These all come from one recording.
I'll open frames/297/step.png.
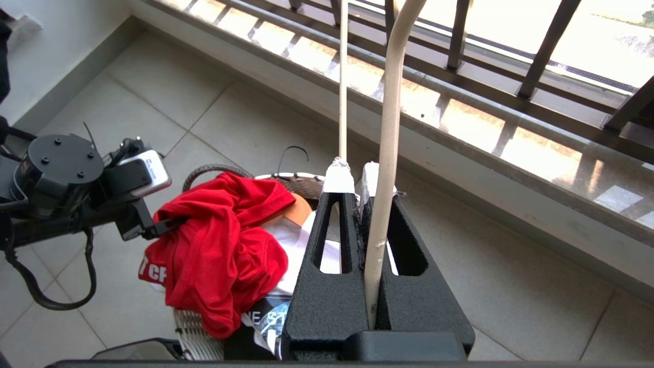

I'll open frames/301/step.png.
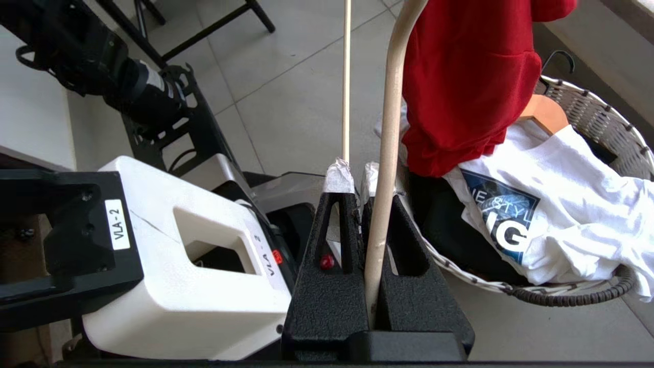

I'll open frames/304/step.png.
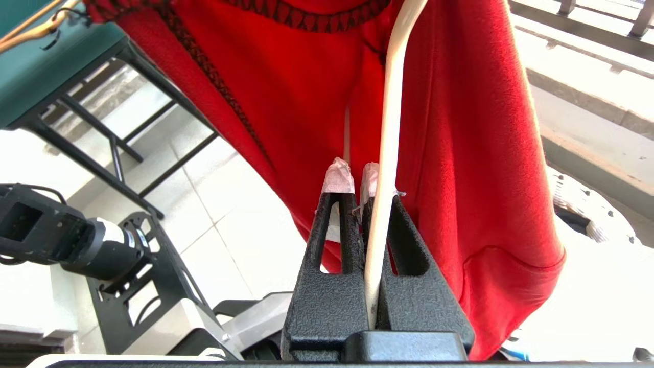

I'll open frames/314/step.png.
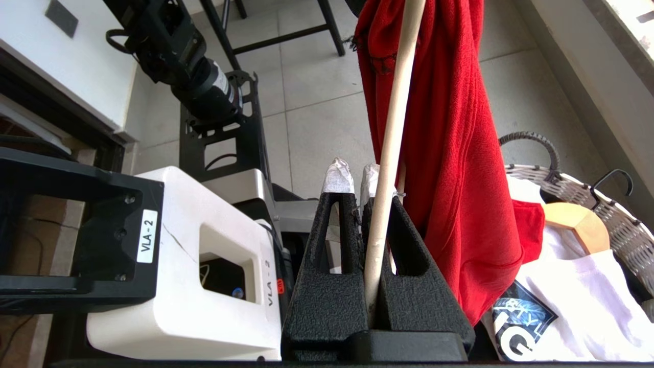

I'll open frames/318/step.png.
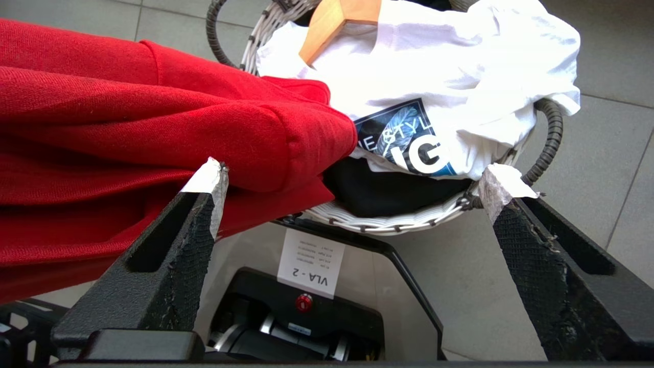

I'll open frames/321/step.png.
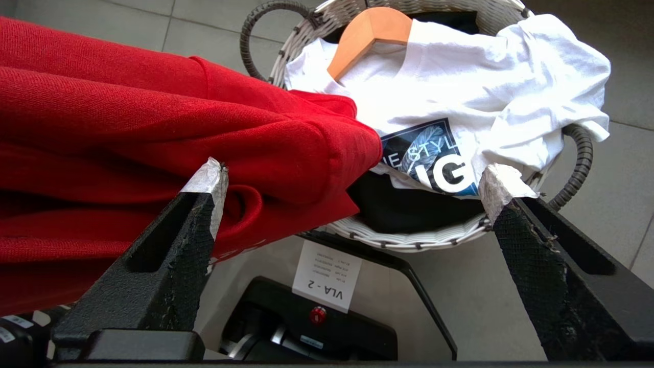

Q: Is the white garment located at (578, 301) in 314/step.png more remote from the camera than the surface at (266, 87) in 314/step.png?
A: No.
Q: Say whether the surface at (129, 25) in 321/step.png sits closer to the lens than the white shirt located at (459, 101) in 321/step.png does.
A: No.
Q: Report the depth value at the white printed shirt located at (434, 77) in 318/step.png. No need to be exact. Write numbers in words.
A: Three hundred eighty-nine millimetres.
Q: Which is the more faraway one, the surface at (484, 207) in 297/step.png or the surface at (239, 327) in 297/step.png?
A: The surface at (484, 207) in 297/step.png.
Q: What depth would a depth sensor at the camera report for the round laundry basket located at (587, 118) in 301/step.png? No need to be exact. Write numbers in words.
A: Five hundred thirty-nine millimetres.
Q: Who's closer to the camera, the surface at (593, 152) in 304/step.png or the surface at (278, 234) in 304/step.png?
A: The surface at (593, 152) in 304/step.png.
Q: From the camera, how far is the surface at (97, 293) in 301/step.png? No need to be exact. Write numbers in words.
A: Two hundred five millimetres.
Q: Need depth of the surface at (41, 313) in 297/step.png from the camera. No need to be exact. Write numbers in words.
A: One thousand one millimetres.
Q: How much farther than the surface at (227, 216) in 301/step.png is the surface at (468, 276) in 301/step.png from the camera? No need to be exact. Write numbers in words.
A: Eighty-five millimetres.
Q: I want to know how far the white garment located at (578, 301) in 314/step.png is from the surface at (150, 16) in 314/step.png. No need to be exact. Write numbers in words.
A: Six hundred sixty-six millimetres.
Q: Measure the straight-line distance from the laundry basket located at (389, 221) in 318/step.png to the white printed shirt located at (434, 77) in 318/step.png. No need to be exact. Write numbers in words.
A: One hundred ninety millimetres.
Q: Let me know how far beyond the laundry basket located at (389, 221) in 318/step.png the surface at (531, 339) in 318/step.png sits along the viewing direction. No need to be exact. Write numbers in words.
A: Two hundred sixty-four millimetres.
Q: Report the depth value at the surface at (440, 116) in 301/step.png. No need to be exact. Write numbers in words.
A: Four hundred thirty-seven millimetres.
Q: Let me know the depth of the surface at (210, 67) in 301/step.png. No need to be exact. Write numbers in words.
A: One thousand two hundred seventy-eight millimetres.
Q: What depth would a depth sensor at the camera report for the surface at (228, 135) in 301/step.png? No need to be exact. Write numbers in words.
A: One thousand one hundred sixty-three millimetres.
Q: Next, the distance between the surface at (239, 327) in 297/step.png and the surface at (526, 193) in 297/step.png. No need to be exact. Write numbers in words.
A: Five hundred seventy-three millimetres.
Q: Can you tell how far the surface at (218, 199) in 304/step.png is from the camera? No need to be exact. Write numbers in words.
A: One thousand two hundred forty-one millimetres.
